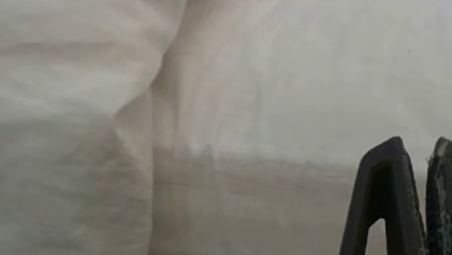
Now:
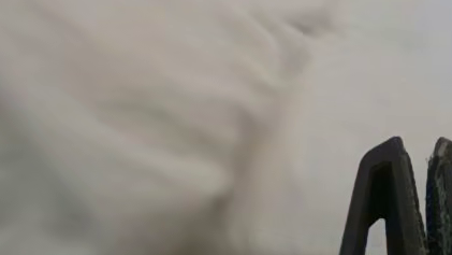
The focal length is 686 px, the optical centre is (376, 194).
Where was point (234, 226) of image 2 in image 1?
[189, 124]
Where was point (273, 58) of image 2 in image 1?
out of view
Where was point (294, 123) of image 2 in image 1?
[257, 16]
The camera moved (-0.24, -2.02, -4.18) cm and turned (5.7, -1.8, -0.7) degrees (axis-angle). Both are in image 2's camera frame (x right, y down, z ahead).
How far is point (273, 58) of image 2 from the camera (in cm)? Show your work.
Same point in image 1: out of view, so can't triangulate
Estimated depth ≈ 53.2 cm
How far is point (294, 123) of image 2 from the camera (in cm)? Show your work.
Same point in image 1: (257, 16)
Lens distortion: small
With the camera's turn undone = (257, 16) rotated by (-5.7, 1.8, 0.7) degrees = (283, 87)
Shift in y = 87 - 123 = -36 px
Pixels from centre = 87 - 194 = -107 px
Depth = (focal length * move down - pixels from centre * move ahead) / shift = (686 * (-2.02) - (-107) * (-4.18)) / (-36) = (-1385.72 - 447.26) / (-36) = -1832.98 / (-36) = 50.9 cm
